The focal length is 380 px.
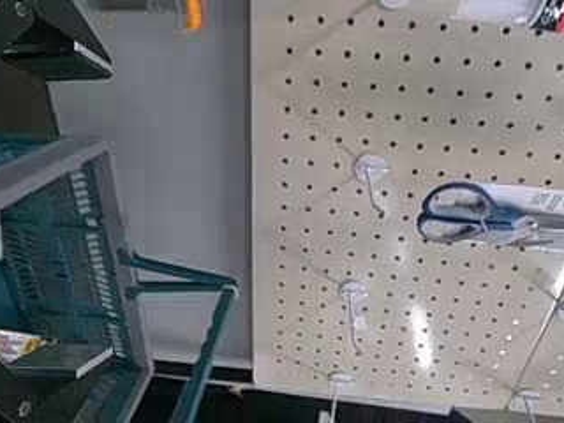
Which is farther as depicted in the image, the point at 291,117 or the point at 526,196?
the point at 291,117

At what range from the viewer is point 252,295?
0.576 meters

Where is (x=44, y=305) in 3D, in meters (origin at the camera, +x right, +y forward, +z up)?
(-0.269, 0.440, -0.108)

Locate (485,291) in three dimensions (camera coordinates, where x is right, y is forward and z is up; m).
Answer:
(0.262, 0.480, -0.104)

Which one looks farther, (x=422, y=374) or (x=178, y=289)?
(x=422, y=374)

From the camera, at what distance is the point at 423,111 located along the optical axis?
391 mm

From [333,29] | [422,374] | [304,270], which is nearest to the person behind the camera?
[333,29]

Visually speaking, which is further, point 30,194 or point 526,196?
point 30,194

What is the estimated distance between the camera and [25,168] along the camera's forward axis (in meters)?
0.263

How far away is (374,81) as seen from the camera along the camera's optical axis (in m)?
0.385

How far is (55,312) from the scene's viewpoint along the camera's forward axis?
44.3 cm

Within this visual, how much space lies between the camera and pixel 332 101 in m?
0.399

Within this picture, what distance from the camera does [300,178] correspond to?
0.443 m

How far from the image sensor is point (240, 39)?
0.413 metres

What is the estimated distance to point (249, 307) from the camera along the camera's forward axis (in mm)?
590

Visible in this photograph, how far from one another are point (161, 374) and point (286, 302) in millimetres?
278

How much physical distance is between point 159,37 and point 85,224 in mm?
217

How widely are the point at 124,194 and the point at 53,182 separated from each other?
0.156 metres

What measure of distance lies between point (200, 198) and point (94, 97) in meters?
0.173

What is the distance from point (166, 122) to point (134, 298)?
8.29 inches

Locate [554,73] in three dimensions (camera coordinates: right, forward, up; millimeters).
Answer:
(262, 358, 134)

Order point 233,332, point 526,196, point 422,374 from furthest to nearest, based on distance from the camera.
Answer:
point 233,332 → point 422,374 → point 526,196

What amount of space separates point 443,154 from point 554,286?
0.237 metres
